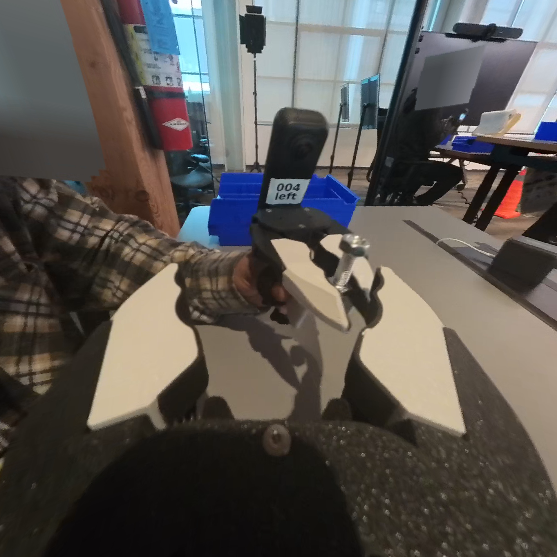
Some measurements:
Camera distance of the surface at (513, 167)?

183.0 centimeters.

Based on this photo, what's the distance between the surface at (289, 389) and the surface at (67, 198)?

37.6 centimeters.

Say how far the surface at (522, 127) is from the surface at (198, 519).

770.1 centimeters.

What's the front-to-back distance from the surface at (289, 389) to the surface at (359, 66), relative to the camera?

384.3 centimeters.

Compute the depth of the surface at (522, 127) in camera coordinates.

486.8 centimeters.

